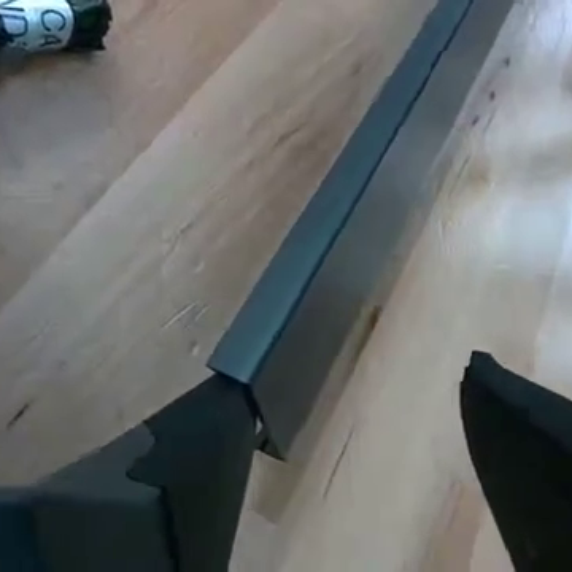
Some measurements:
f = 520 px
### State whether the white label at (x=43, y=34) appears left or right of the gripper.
Left.

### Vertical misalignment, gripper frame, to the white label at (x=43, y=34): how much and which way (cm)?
Up: 7 centimetres.

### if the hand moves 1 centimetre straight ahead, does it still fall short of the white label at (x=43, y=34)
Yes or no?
Yes.

